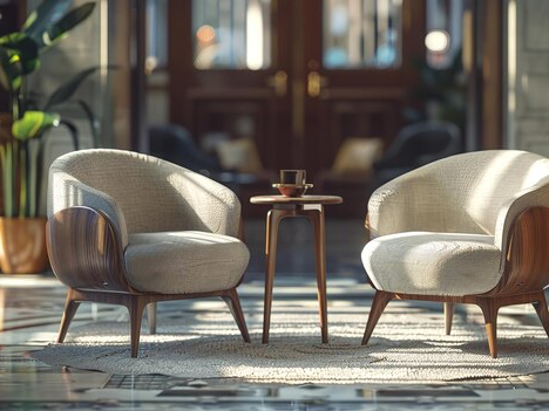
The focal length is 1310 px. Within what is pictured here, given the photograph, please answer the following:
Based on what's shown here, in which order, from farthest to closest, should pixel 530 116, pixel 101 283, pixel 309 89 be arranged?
pixel 309 89 > pixel 530 116 > pixel 101 283

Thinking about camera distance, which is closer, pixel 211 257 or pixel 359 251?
pixel 211 257

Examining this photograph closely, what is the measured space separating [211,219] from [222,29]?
24.5 ft

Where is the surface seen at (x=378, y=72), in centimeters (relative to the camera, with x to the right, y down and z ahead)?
(94, -121, 1184)

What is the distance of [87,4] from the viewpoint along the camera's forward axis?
6940 millimetres

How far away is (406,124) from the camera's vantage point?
38.6 ft

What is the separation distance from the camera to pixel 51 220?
14.8ft

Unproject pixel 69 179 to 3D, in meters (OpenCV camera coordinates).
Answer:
(-0.70, -0.09, 4.49)

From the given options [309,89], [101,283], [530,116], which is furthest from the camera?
[309,89]

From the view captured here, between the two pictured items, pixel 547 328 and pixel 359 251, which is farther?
pixel 359 251

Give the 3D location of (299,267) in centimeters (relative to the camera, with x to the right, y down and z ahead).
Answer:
(14, 36, 749)

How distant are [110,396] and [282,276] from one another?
338cm

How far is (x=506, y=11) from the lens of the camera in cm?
742

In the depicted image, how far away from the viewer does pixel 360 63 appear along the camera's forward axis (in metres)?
12.0

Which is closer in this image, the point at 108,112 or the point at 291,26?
the point at 108,112

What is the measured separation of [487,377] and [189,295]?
105cm

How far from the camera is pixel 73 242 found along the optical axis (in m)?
4.40

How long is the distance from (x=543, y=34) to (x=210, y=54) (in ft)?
17.0

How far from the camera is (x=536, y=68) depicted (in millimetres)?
7261

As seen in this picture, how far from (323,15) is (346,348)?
7.84 meters

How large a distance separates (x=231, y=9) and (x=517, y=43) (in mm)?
5238

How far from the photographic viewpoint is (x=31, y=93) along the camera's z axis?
726 centimetres

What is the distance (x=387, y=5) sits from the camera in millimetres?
12117
